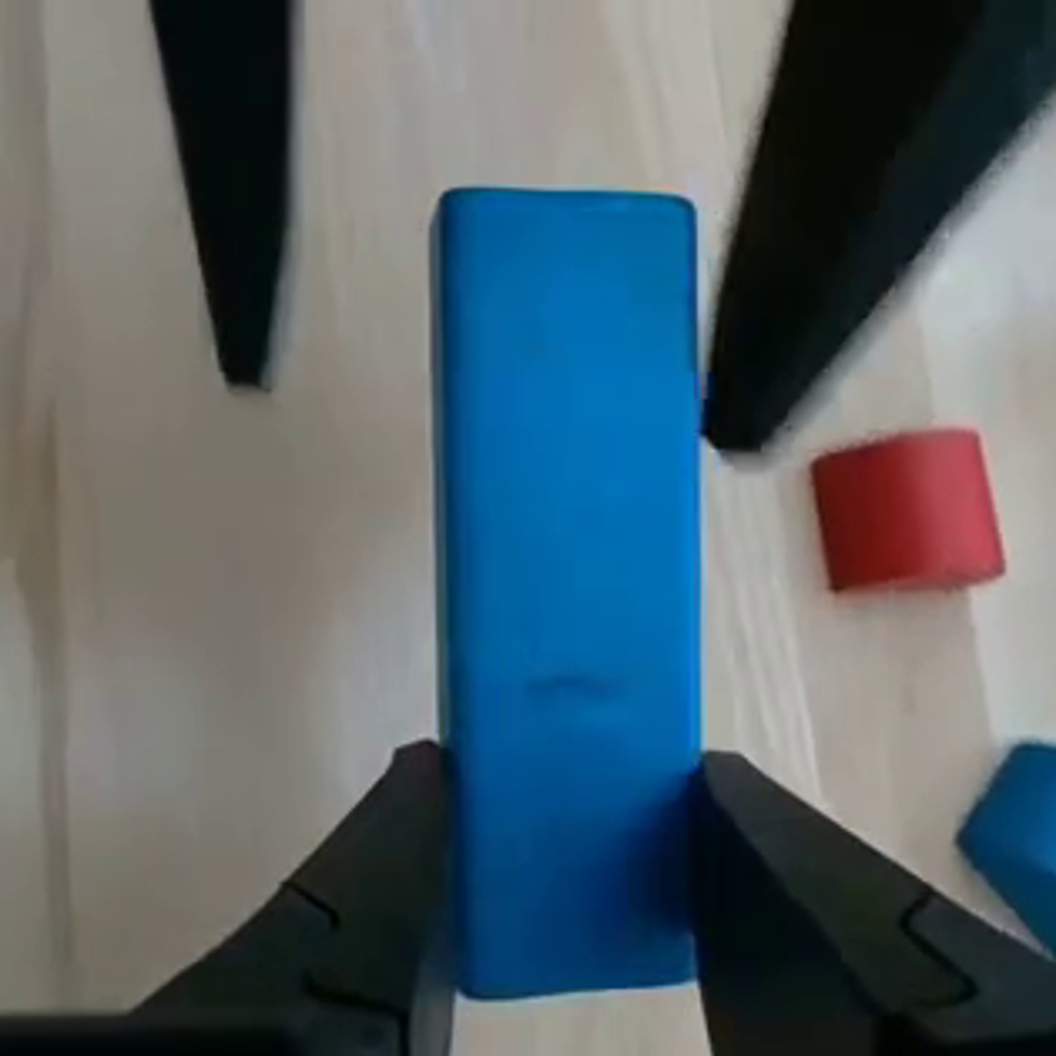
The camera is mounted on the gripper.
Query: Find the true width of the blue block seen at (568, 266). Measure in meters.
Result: Best guess: 0.024 meters.
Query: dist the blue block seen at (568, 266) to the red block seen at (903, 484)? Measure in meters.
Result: It's about 0.140 meters.
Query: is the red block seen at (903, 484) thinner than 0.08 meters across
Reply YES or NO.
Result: YES
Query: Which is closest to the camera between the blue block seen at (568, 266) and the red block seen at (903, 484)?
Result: The closer one is the blue block.
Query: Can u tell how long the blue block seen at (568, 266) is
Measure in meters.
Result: It comes to about 0.074 meters.
